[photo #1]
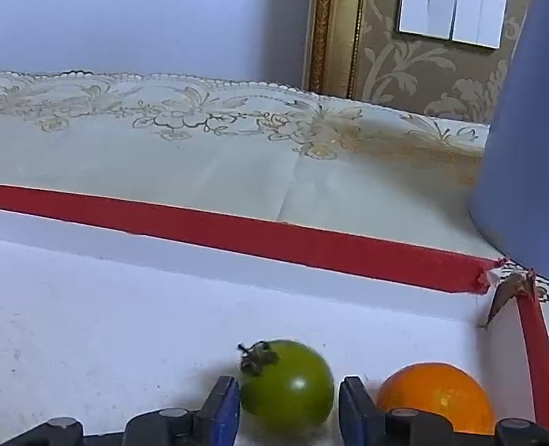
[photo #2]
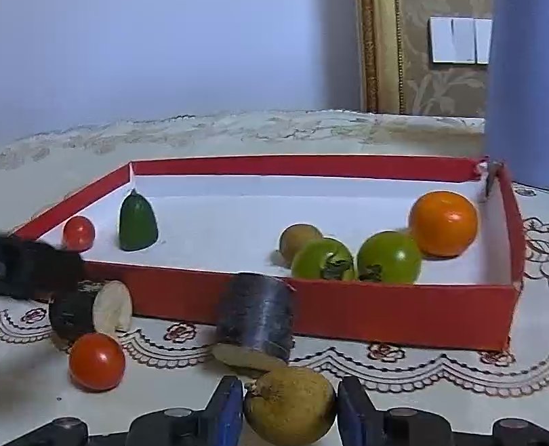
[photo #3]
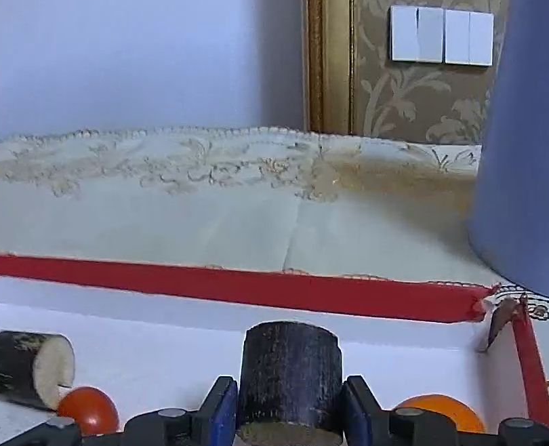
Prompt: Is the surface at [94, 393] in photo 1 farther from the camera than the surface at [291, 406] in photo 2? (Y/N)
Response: Y

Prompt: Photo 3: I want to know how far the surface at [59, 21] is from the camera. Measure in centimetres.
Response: 82.7 centimetres

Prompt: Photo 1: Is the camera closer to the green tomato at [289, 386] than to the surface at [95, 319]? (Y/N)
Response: Y

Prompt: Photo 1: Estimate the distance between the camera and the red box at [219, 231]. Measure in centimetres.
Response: 24.0 centimetres

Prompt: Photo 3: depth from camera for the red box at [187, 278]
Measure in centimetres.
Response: 25.9 centimetres

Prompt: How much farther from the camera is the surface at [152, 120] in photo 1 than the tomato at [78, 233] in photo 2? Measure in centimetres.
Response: 9.4 centimetres

